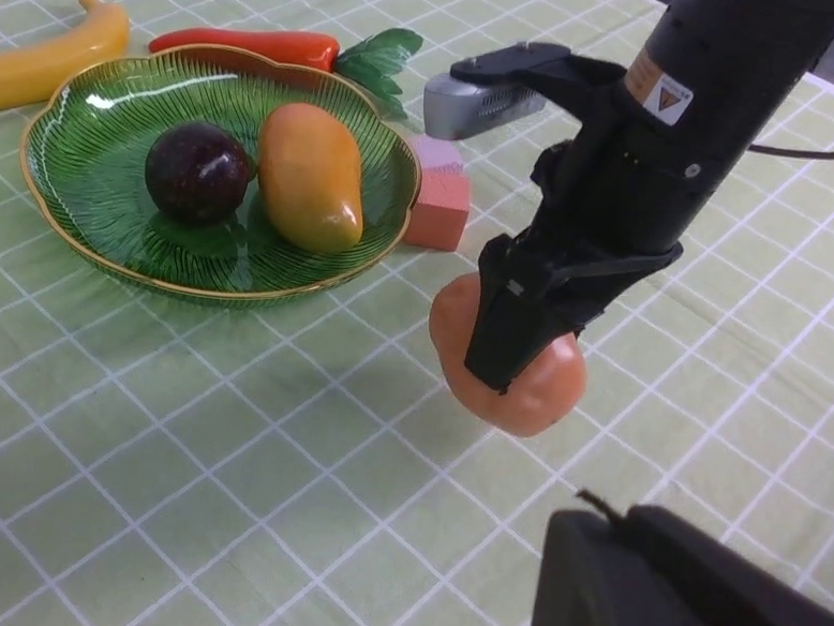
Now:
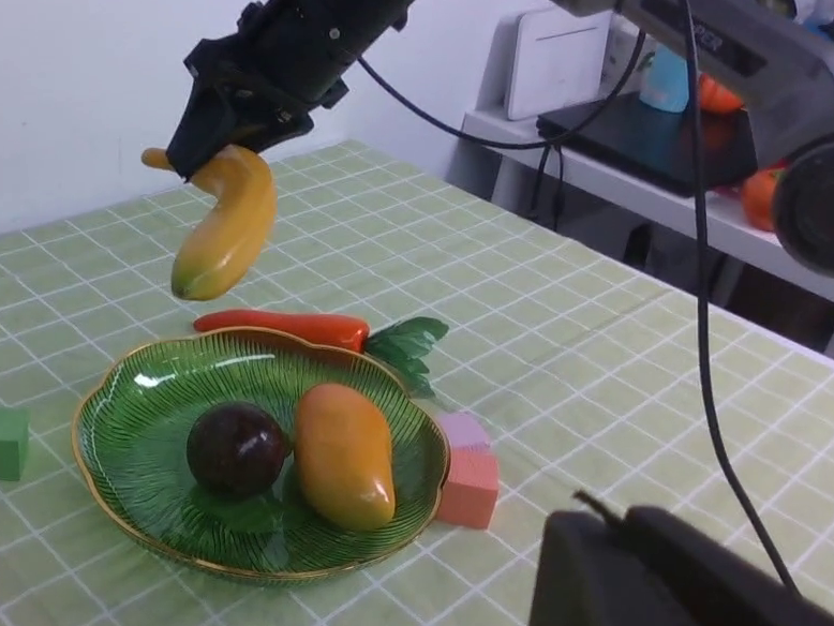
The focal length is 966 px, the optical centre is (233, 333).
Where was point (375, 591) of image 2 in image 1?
[341, 312]
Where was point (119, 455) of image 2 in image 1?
[74, 181]
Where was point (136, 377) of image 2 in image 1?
[88, 98]
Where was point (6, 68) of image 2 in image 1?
out of view
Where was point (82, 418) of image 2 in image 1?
[30, 140]
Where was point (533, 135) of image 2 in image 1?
out of view
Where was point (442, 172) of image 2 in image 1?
out of view
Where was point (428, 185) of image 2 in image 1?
out of view
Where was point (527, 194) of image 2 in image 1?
out of view
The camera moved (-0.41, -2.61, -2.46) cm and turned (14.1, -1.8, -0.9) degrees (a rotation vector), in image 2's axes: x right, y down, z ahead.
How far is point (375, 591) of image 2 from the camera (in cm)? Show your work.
Match in image 1: (341, 312)
Lens distortion: small
Corrected for the turn = (341, 312) rotated by (-14.1, 1.8, 0.9) degrees = (374, 556)
Shift in y = 556 - 591 = -35 px
Pixels from centre = 556 - 333 = 223 px
Depth = (focal length * move down - pixels from centre * move ahead) / shift = (966 * (-2.61) - 223 * (-2.46)) / (-35) = (-2521.26 - (-548.58)) / (-35) = -1972.68 / (-35) = 56.4 cm
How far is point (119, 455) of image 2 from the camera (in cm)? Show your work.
Match in image 1: (74, 181)
Lens distortion: small
Corrected for the turn = (74, 181) rotated by (-14.1, 1.8, 0.9) degrees = (107, 418)
Shift in y = 418 - 455 = -37 px
Pixels from centre = 418 - 333 = 85 px
Depth = (focal length * move down - pixels from centre * move ahead) / shift = (966 * (-2.61) - 85 * (-2.46)) / (-37) = (-2521.26 - (-209.1)) / (-37) = -2312.16 / (-37) = 62.5 cm
